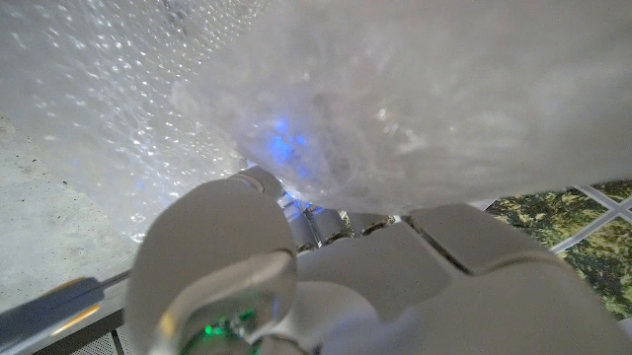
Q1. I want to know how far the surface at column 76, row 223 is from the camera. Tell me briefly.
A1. Somewhere near 76.1 centimeters.

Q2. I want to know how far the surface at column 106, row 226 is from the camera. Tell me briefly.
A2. Somewhere near 84.5 centimeters.

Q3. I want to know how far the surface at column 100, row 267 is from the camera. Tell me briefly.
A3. Somewhere near 94.5 centimeters.

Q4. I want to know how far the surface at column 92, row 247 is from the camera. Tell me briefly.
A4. Somewhere near 86.1 centimeters.

